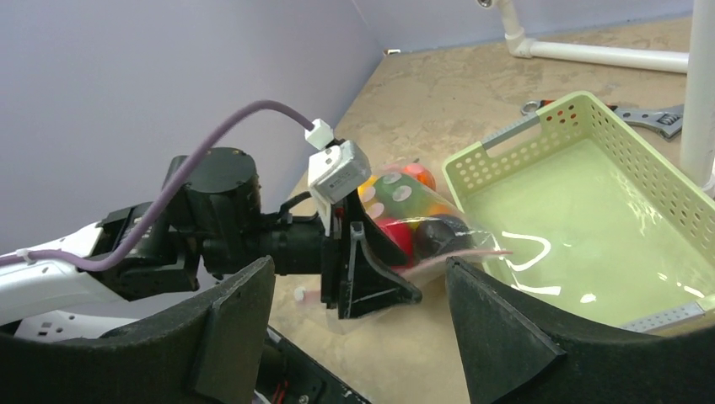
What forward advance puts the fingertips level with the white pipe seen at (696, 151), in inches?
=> 7.2
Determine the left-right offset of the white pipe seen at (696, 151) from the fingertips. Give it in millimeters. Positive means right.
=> +309
